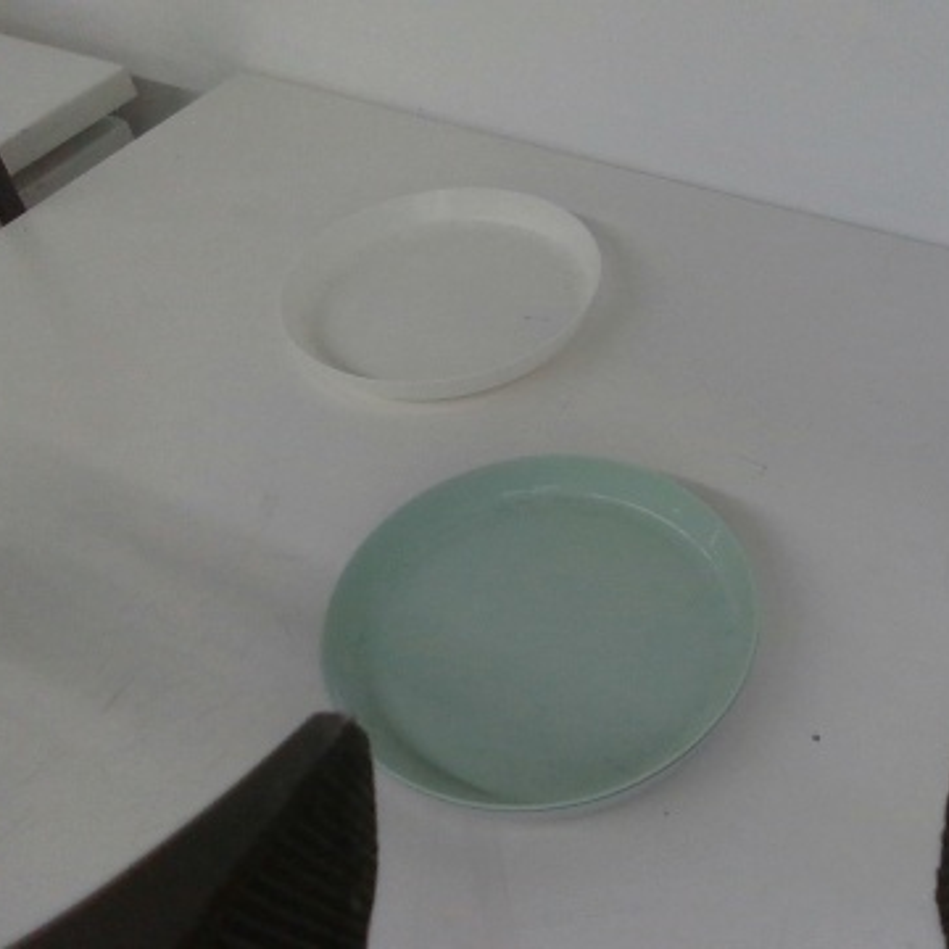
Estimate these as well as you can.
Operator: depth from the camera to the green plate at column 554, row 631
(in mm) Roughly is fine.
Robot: 512 mm
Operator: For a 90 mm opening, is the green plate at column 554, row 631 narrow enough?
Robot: no
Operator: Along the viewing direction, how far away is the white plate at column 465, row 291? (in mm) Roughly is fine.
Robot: 683 mm
